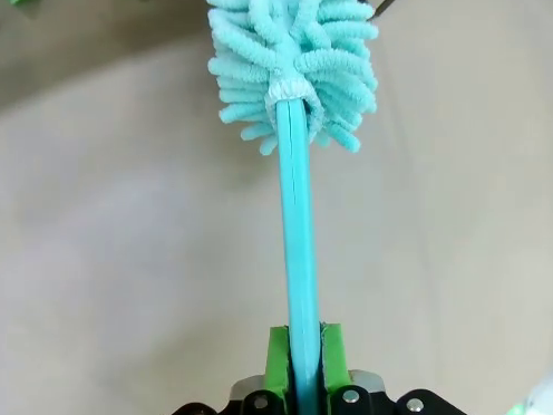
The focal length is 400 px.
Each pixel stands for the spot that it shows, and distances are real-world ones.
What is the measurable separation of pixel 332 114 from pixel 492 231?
0.264m

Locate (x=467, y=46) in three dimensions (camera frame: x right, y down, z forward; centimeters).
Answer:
(19.4, -16.7, 36.0)

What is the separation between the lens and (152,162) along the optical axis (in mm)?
258

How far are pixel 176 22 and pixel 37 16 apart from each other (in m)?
0.111

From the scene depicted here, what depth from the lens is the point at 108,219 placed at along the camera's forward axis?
24.5 centimetres

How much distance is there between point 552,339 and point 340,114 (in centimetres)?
38.2

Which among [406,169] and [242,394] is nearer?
[242,394]

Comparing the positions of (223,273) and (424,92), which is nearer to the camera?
(223,273)

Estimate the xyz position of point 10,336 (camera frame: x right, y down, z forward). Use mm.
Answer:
(-173, 81, 214)

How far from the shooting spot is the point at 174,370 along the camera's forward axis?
0.243 m

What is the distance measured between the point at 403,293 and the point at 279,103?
218 mm

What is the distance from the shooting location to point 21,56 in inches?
9.44

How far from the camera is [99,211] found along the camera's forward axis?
24.4cm

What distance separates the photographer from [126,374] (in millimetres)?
233

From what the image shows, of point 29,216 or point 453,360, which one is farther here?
point 453,360

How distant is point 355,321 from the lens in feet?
0.930

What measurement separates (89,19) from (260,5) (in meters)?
0.206

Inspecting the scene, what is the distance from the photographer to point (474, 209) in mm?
331

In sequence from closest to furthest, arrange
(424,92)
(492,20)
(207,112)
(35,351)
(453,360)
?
(35,351), (207,112), (453,360), (424,92), (492,20)

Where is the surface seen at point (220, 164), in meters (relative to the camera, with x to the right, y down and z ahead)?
(-0.038, -0.029, 0.271)

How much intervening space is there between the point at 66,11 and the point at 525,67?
46.4 centimetres

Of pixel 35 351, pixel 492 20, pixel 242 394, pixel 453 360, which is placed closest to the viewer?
pixel 242 394

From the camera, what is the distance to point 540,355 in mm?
340
